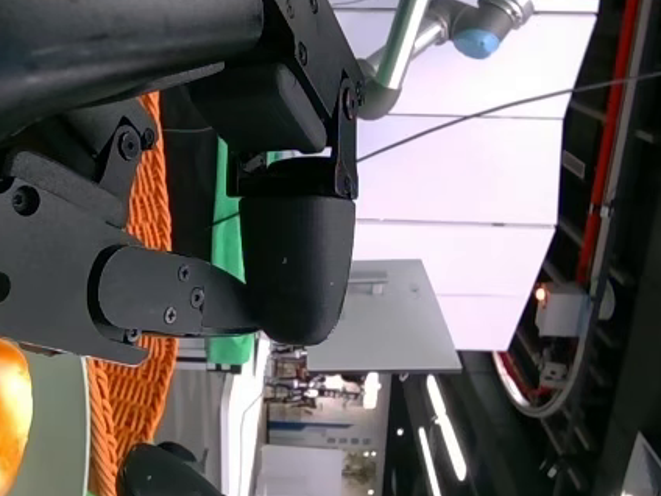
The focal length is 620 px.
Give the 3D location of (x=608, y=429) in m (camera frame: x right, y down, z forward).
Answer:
(2.079, 1.356, 4.831)

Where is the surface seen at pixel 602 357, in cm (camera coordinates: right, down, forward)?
(219.6, 88.2, 518.1)

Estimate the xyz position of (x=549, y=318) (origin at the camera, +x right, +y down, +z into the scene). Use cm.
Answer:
(183.4, 58.9, 533.5)

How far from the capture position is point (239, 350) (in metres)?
1.080

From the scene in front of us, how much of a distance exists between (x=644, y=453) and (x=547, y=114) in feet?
10.084

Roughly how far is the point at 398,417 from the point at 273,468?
1270 millimetres

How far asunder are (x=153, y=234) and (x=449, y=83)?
162.5 cm

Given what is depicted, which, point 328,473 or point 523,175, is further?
point 328,473

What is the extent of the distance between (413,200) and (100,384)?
1.948m

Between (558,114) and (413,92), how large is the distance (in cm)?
48.2

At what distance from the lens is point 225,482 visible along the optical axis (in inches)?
49.21

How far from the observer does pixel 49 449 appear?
28.6cm

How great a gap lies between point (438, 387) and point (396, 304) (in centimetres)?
468.7

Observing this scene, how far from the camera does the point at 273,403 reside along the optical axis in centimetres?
560.8

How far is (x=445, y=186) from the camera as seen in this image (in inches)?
85.60

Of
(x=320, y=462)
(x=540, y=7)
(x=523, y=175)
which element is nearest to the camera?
(x=540, y=7)

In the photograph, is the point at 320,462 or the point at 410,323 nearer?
the point at 410,323

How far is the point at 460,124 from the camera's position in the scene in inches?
79.64

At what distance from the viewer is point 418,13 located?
1389 millimetres

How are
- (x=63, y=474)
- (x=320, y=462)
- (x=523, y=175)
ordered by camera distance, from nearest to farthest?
1. (x=63, y=474)
2. (x=523, y=175)
3. (x=320, y=462)

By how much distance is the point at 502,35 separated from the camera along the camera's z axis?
159.6 cm

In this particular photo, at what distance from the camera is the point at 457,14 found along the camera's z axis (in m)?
1.609

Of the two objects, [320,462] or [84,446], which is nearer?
[84,446]
